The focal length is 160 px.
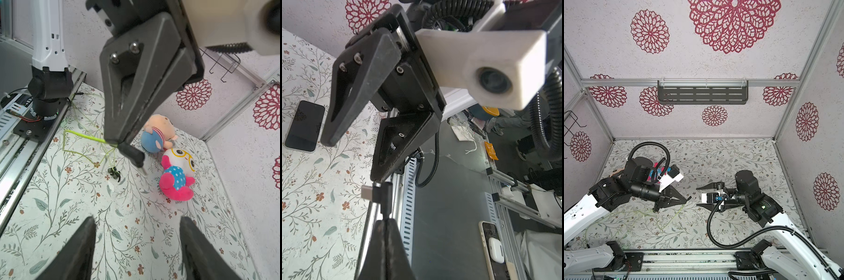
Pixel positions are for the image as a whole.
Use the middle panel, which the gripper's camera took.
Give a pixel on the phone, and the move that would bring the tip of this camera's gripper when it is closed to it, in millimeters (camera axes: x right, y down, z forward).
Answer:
(304, 126), offset (-284, -82, 260)

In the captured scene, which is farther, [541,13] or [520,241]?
[520,241]

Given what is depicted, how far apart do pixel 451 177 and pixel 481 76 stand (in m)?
0.535

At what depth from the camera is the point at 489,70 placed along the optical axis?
0.097 metres

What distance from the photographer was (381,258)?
0.205 ft

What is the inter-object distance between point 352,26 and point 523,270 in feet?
3.290

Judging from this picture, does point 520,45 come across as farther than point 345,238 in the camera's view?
No

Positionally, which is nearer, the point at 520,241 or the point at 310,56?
the point at 310,56

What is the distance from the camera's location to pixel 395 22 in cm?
10.4

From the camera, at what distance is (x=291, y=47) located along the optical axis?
440 mm

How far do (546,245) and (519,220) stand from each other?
0.115m

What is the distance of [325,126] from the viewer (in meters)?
0.095

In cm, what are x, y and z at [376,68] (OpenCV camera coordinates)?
(-2.9, -4.1, 9.2)

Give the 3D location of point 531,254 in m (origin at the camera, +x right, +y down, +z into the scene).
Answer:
(0.398, 0.407, 0.699)

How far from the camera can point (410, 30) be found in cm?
10.9

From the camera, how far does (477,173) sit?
0.713 m

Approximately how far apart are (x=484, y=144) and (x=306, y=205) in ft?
2.609

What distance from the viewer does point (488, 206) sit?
0.654 meters
